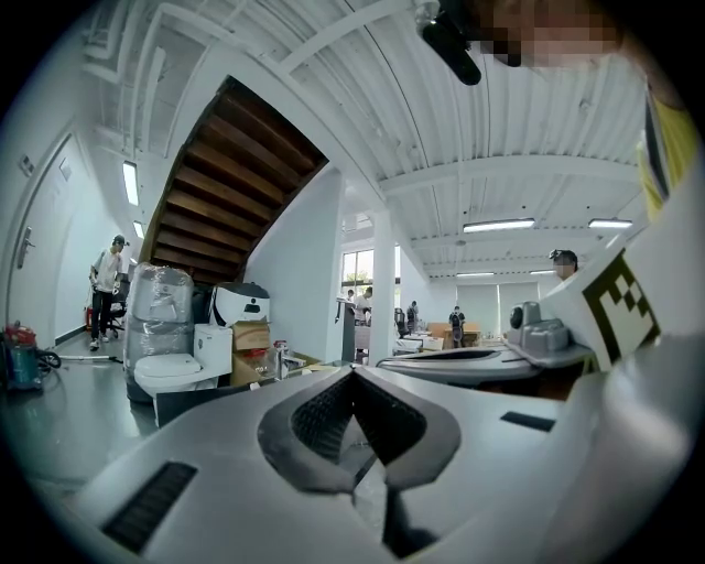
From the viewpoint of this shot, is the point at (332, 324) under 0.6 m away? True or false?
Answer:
false
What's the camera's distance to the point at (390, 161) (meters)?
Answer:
1.71 m
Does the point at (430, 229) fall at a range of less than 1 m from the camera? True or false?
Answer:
false
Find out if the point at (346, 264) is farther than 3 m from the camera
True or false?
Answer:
true
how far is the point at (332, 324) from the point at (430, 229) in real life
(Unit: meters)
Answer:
2.84 m
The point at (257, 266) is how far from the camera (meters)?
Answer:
2.15 m
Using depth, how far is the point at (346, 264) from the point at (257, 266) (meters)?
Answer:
3.16 m
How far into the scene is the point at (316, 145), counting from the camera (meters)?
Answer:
1.30 m
